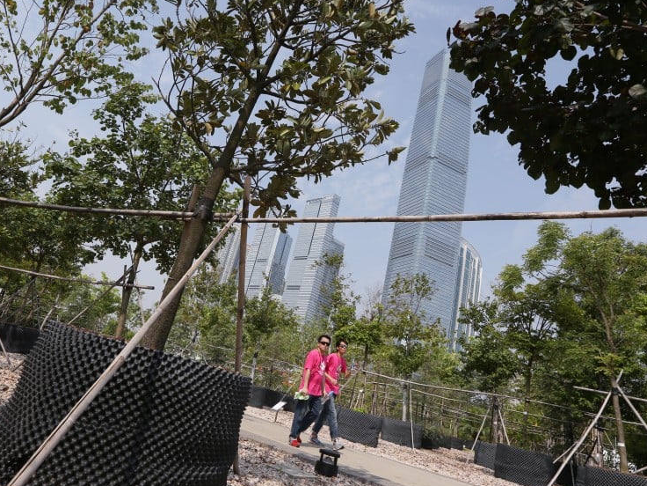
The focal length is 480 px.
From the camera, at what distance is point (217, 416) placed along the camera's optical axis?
142 inches

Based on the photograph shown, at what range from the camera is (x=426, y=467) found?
35.2 ft

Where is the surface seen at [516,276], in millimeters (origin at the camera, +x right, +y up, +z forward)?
(7216, -1260, 18533)

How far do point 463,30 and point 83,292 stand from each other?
5553cm

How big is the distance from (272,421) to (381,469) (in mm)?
5797

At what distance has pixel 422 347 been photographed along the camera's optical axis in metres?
19.8

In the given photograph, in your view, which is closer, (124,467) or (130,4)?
(124,467)

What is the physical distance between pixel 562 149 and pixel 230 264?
244 ft

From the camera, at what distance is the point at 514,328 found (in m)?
18.1

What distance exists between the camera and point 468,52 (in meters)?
3.88

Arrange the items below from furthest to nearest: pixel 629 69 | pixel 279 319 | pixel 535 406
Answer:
1. pixel 535 406
2. pixel 279 319
3. pixel 629 69

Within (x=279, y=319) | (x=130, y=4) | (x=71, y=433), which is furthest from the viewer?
(x=279, y=319)

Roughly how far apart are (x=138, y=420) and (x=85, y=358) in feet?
1.80

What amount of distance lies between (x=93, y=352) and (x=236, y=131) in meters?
2.86

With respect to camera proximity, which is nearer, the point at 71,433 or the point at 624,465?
the point at 71,433

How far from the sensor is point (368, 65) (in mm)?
5119

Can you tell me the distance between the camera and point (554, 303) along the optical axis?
1726 centimetres

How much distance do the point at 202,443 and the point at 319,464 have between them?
318cm

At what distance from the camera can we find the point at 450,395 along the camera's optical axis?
36.2m

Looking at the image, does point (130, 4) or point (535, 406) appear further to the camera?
point (535, 406)

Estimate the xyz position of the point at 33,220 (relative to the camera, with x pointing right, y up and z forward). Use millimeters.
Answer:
(-9663, 749, 15661)

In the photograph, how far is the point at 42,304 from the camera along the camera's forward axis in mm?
27927

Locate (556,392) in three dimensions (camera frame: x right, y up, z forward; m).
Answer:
(10.20, -6.52, 21.84)
